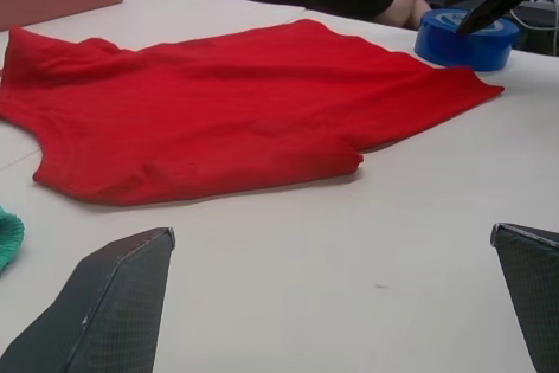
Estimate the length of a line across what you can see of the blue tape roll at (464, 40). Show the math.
Actual span ≈ 11.1 cm
Edges: (419, 29), (510, 51)
Apparent span = √((510 − 419)² + (51 − 29)²) = 94 px
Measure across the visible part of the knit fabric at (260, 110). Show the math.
Actual span ≈ 45.0 cm
Edges: (5, 118), (476, 105)
Apparent span = √((476 − 5)² + (118 − 105)²) = 471 px
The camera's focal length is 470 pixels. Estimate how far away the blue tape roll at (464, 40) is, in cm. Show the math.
Distance from the camera = focal length × actual span ÷ apparent span = 470 × 11.1 ÷ 94 = 55.5 cm
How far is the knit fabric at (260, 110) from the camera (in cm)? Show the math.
Distance from the camera = focal length × actual span ÷ apparent span = 470 × 45.0 ÷ 471 = 44.9 cm
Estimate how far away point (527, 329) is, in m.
0.087
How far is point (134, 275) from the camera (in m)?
0.078
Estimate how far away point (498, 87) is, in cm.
51.9
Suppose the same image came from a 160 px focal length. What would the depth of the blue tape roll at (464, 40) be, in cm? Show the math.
Distance from the camera = focal length × actual span ÷ apparent span = 160 × 11.1 ÷ 94 = 18.9 cm
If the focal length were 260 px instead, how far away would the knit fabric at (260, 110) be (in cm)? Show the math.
Distance from the camera = focal length × actual span ÷ apparent span = 260 × 45.0 ÷ 471 = 24.8 cm
